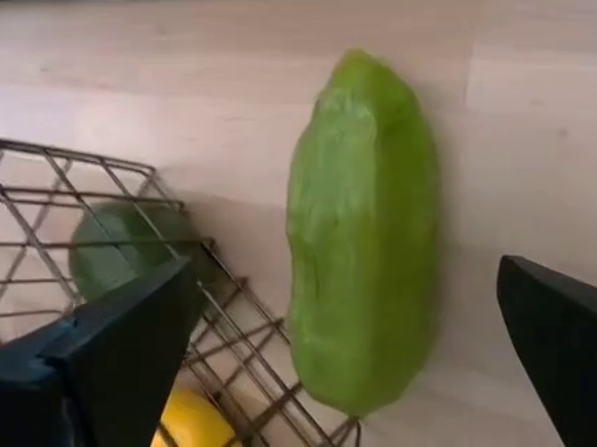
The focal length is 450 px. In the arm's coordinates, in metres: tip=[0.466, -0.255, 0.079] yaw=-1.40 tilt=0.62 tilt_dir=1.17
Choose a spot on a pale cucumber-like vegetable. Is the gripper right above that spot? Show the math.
Pale cucumber-like vegetable: pixel (362, 190)
Where the gripper would land: (411, 254)
Gap right in the picture ~ -0.013 m
Gap up in the picture ~ 0.019 m
Picture right, in the arm's axes = (cos(yaw), sin(yaw)) = (cos(-1.40), sin(-1.40)) = (0.170, -0.985)
Picture up, in the arm's axes = (-sin(yaw), cos(yaw)) = (0.985, 0.170)
Move = gap right * picture right + gap up * picture up = -0.013 * (0.170, -0.985) + 0.019 * (0.985, 0.170) = (0.017, 0.016) m
Goal = tip + move = (0.466, -0.255) + (0.017, 0.016) = (0.483, -0.239) m
Distance to move = sqrt(0.017**2 + 0.016**2) = 0.023 m
Lined up (within 0.02 m)? 0.023 >= 0.02, so no
